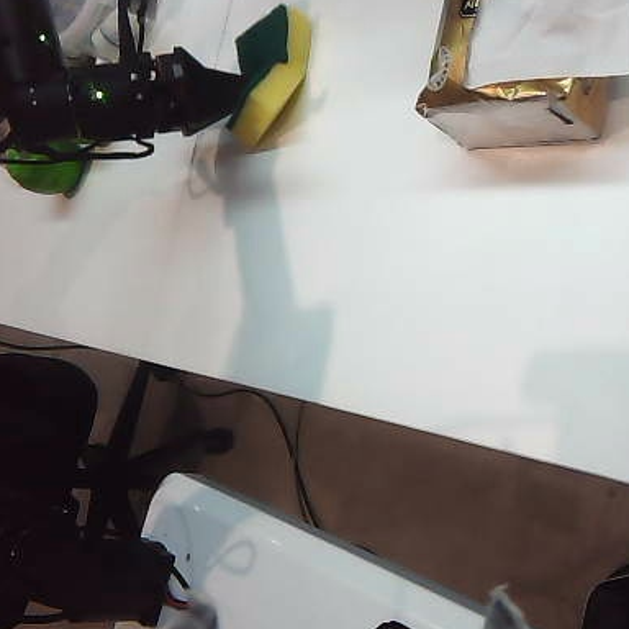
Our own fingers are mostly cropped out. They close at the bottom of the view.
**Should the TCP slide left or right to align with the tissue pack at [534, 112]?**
right

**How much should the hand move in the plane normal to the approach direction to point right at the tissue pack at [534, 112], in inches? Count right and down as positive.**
[2.3, 1.3]

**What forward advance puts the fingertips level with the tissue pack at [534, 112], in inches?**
12.9

